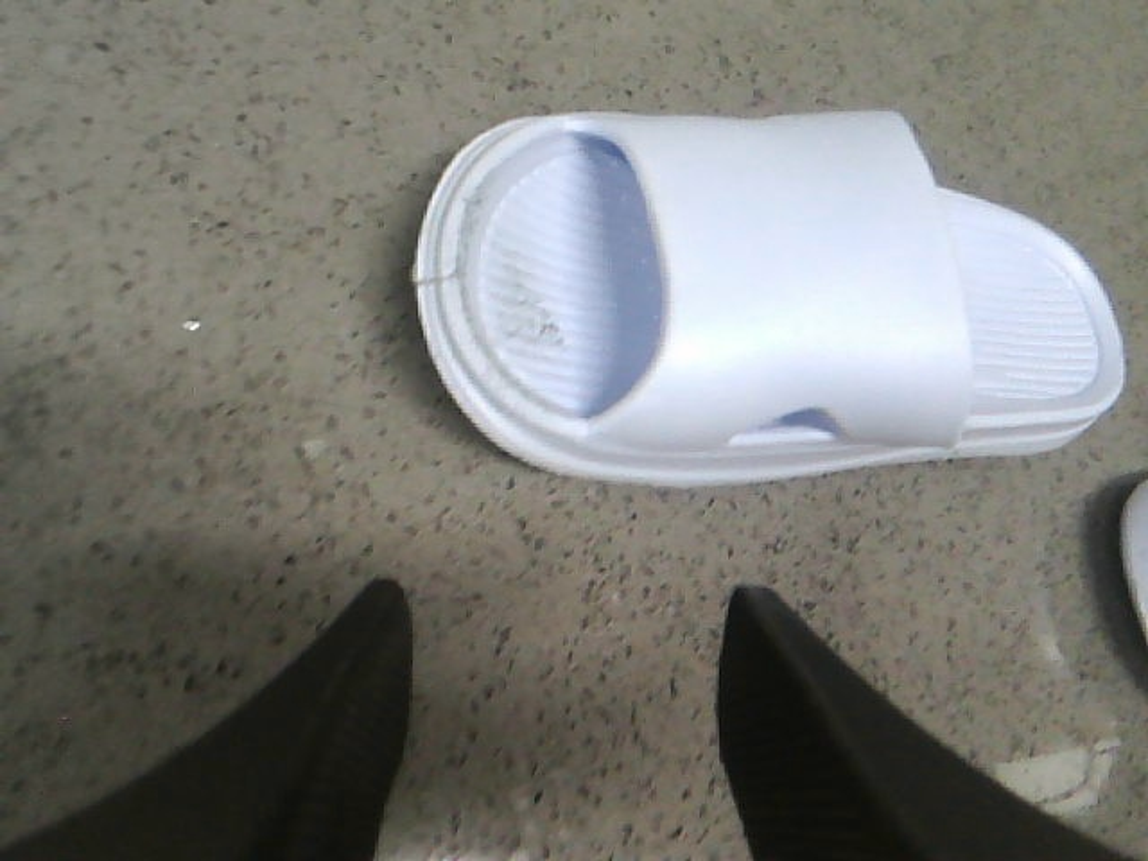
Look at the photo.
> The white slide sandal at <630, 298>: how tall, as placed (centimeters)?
I'd say 5.8 centimetres.
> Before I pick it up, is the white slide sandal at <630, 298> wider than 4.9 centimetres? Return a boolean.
True
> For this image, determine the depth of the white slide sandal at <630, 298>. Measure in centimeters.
Looks like 20.5 centimetres.
